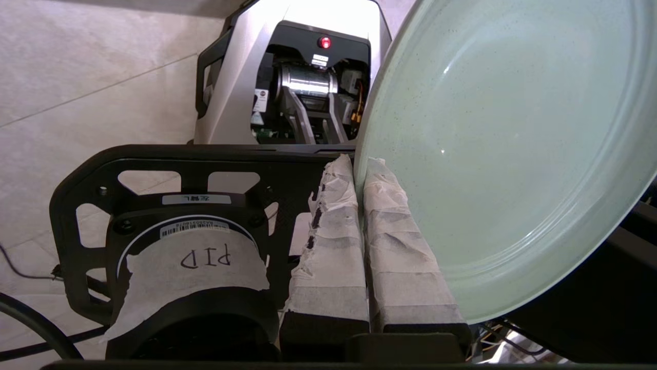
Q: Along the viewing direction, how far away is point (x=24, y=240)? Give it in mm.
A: 1040
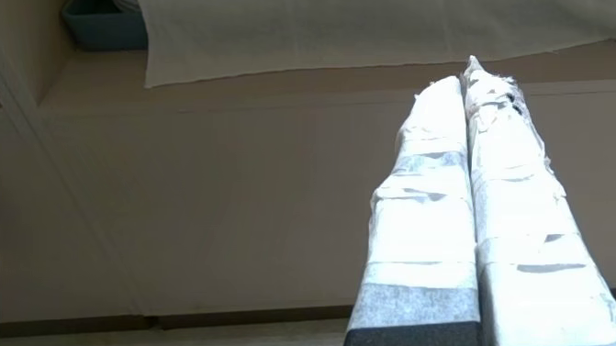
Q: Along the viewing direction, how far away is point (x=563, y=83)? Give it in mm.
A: 525
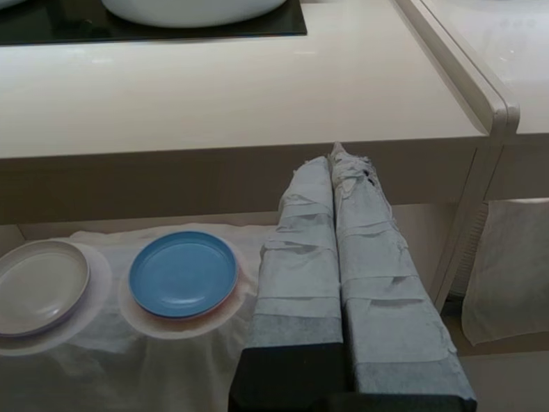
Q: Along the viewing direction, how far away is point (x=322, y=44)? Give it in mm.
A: 629
